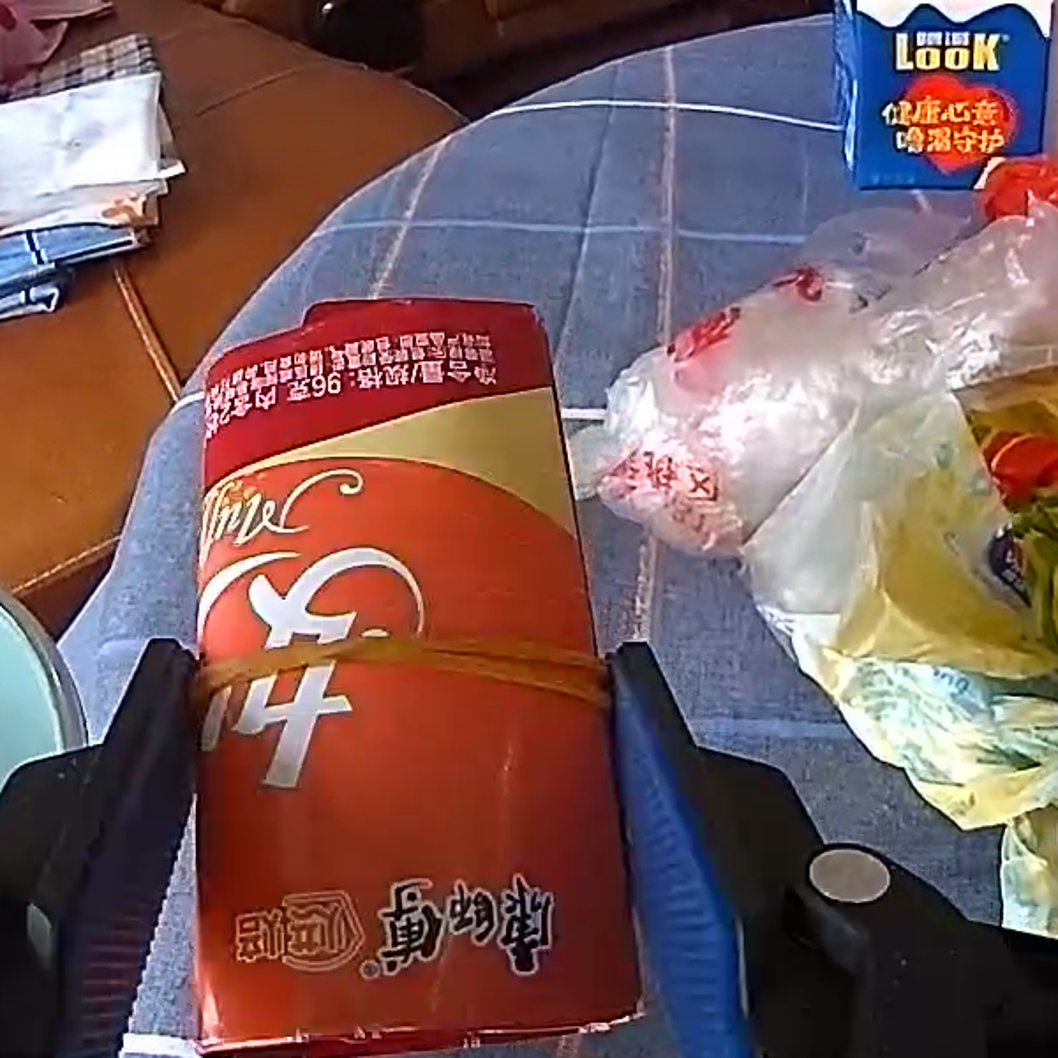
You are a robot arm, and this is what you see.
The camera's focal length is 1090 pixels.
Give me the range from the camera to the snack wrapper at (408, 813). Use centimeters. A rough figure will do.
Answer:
10cm.
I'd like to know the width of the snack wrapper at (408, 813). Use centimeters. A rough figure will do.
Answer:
4cm.
